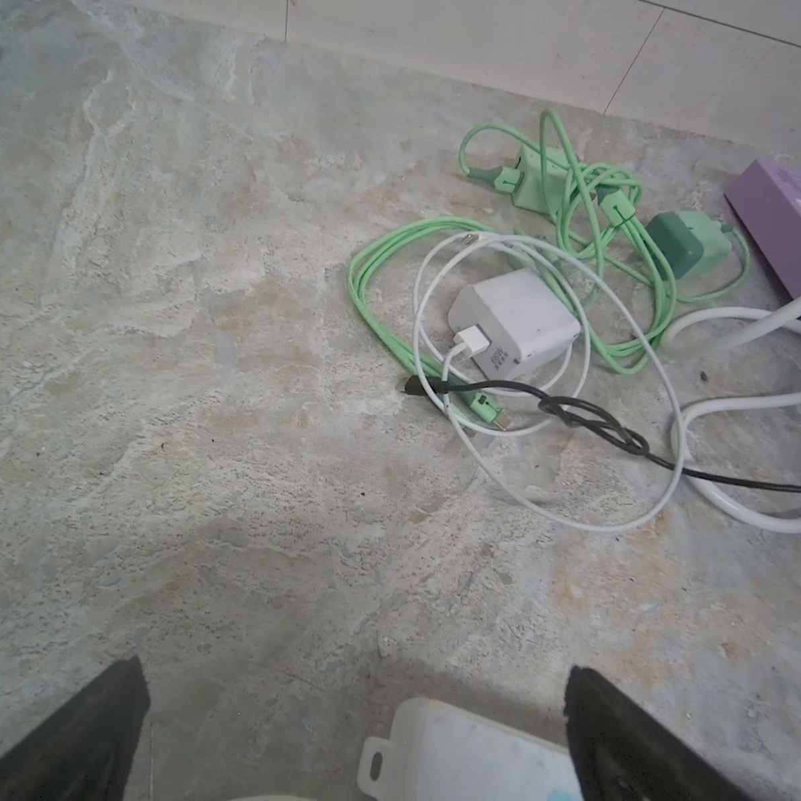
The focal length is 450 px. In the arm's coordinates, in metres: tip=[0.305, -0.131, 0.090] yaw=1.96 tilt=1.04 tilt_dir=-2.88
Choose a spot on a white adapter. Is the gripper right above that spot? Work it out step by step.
White adapter: pixel (529, 326)
Spot straight below the gripper: (305, 704)
Gap right in the image: about 0.105 m
Gap up in the image: about 0.156 m
Image right, in the arm's axes = (cos(yaw), sin(yaw)) = (cos(1.96), sin(1.96)) = (-0.379, 0.925)
Image up, in the arm's axes = (-sin(yaw), cos(yaw)) = (-0.925, -0.379)
Move = gap right * image right + gap up * image up = 0.105 * (-0.379, 0.925) + 0.156 * (-0.925, -0.379) = (-0.184, 0.038) m
New position = tip + move = (0.305, -0.131) + (-0.184, 0.038) = (0.121, -0.093) m
Length of the move = sqrt((-0.184)^2 + 0.038^2) = 0.188 m
Lined up (within 0.02 m)? 0.188 >= 0.02, so no
